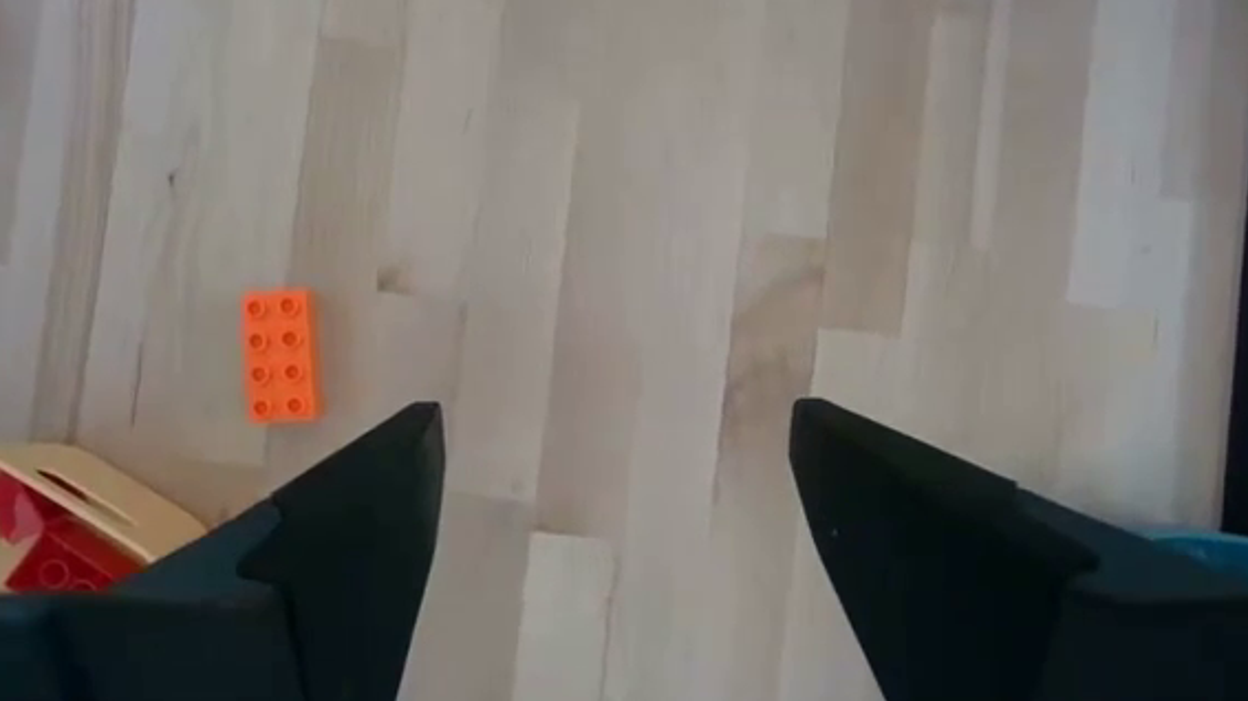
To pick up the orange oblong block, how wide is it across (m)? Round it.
0.03

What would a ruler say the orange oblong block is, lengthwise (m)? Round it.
0.06

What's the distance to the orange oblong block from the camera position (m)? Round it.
0.35

